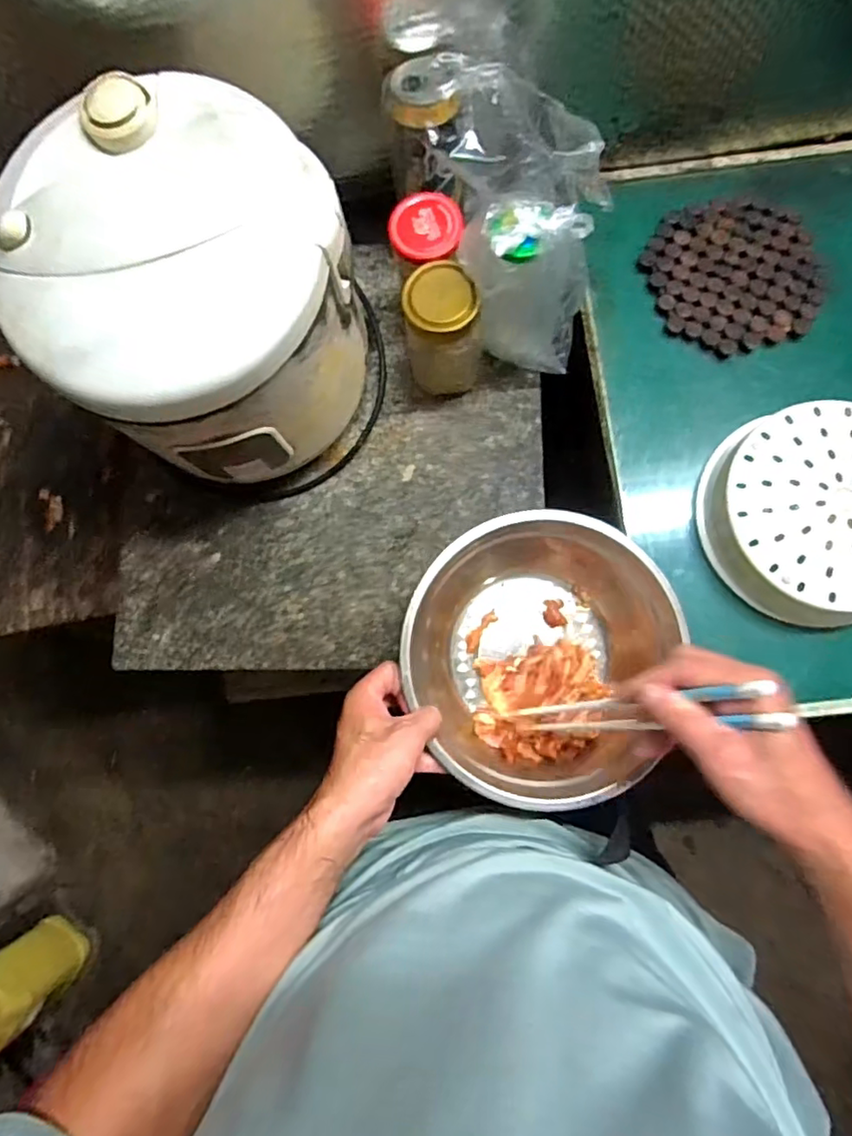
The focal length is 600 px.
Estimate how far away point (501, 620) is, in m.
0.47
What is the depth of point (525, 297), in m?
0.51
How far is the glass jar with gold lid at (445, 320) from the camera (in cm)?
56.9
